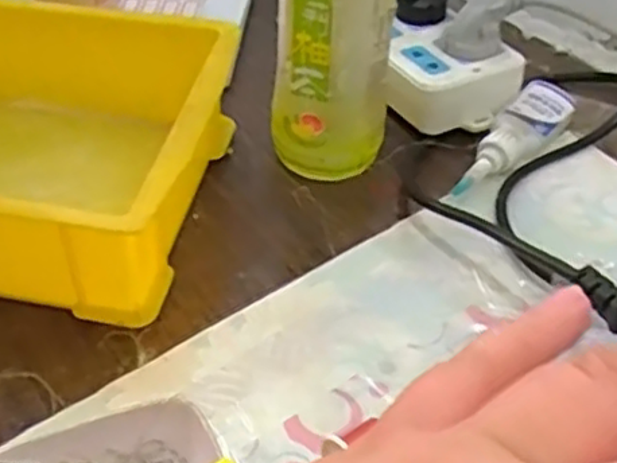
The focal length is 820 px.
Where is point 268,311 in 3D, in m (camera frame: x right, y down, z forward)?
(-0.020, 0.040, 0.414)

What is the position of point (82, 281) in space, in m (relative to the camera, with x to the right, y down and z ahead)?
(-0.105, 0.023, 0.379)

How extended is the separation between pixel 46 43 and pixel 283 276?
0.220m

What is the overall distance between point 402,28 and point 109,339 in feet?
0.908

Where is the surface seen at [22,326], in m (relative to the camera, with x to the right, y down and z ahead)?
(-0.141, 0.047, 0.402)

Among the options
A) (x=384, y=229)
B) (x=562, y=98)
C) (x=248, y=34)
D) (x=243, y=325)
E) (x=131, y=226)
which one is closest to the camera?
(x=131, y=226)

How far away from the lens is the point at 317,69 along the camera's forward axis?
432 millimetres

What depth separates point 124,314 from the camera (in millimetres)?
396

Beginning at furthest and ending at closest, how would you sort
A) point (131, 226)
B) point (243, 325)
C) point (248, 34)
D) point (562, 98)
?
point (248, 34) → point (562, 98) → point (243, 325) → point (131, 226)

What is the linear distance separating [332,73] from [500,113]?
13.5 cm

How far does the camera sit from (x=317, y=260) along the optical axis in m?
0.435

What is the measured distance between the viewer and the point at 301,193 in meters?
0.473

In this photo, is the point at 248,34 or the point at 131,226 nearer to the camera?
the point at 131,226

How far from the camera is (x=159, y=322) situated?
401 mm

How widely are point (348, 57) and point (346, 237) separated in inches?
3.80

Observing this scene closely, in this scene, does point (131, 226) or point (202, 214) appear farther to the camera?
point (202, 214)

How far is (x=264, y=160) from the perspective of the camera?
50.5cm

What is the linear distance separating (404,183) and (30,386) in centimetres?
23.8

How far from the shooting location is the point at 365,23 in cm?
41.9

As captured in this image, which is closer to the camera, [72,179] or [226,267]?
[226,267]

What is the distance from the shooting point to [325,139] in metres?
0.456

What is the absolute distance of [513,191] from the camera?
47.4 cm

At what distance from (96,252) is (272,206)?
0.443ft
